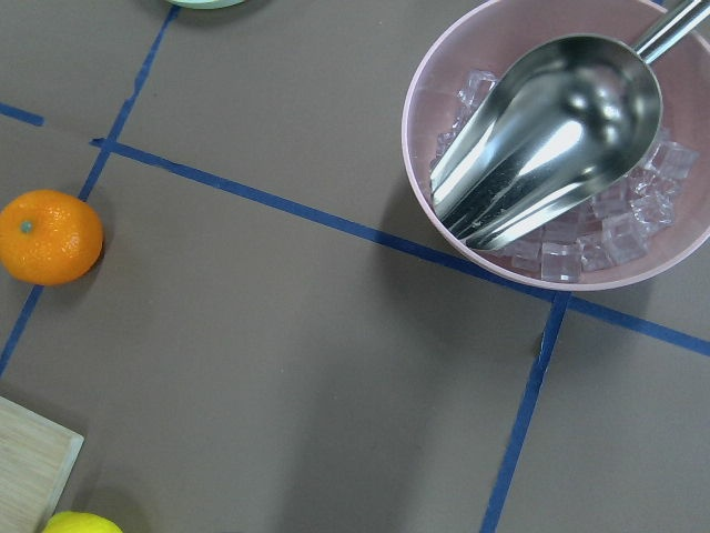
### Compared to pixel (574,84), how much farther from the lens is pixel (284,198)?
Estimated 105 mm.

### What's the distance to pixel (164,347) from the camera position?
That's 411 mm.

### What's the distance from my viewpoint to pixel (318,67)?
Maybe 446 mm.

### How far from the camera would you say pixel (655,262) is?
The camera is 299 mm from pixel (655,262).

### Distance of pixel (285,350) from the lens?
Looks like 398 mm.

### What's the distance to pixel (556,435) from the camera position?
I'd estimate 362 mm.

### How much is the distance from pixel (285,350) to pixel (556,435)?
Around 207 mm.

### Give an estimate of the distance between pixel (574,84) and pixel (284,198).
Roughly 229 mm in a straight line.

